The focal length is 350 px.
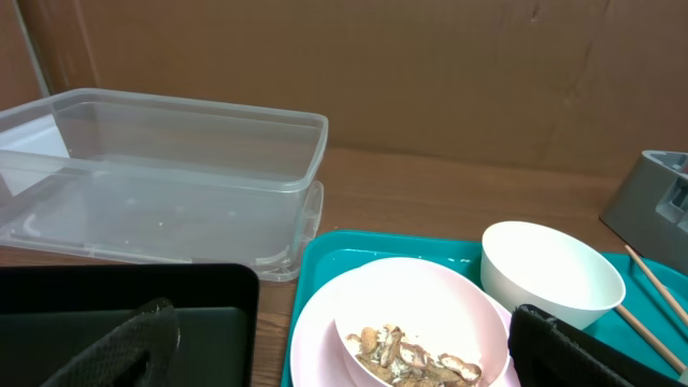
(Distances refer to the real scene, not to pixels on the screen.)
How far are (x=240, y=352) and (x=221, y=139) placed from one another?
286 mm

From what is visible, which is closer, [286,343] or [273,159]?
[286,343]

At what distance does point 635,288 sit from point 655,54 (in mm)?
389

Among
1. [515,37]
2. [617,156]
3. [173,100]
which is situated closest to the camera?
[173,100]

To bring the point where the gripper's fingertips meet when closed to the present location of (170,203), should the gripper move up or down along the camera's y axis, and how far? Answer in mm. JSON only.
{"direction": "up", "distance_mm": 26}

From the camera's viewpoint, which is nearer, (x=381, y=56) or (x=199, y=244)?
(x=199, y=244)

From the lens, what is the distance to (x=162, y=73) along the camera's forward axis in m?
0.601

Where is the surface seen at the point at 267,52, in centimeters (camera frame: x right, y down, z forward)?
(-12.8, -23.3, 56.9)

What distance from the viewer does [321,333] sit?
0.265 metres

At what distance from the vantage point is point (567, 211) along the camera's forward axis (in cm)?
50.5

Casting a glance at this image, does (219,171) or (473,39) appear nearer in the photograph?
(219,171)

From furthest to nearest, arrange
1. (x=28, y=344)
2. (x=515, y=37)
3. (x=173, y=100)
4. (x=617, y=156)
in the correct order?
(x=617, y=156) → (x=515, y=37) → (x=173, y=100) → (x=28, y=344)

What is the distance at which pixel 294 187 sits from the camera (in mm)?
279

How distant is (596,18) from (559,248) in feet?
1.253

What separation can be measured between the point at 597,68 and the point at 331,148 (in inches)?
17.40

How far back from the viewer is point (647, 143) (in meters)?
0.597

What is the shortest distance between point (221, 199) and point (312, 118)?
0.177m

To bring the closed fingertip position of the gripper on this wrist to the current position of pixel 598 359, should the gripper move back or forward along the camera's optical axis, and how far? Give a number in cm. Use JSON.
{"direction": "back", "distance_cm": 3.0}

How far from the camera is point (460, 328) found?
0.919ft

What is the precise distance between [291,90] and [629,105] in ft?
1.839

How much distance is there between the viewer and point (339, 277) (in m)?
0.306

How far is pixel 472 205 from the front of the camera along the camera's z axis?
1.609ft

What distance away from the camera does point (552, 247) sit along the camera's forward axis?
35.8 centimetres

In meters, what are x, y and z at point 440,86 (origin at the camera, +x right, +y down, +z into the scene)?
(0.156, -0.178, 0.575)

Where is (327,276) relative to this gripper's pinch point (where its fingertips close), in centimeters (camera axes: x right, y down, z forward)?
(-1.7, 4.6, 24.5)

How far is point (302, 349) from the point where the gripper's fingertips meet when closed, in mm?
174

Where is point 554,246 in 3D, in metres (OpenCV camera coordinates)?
(0.215, 0.054, 0.357)
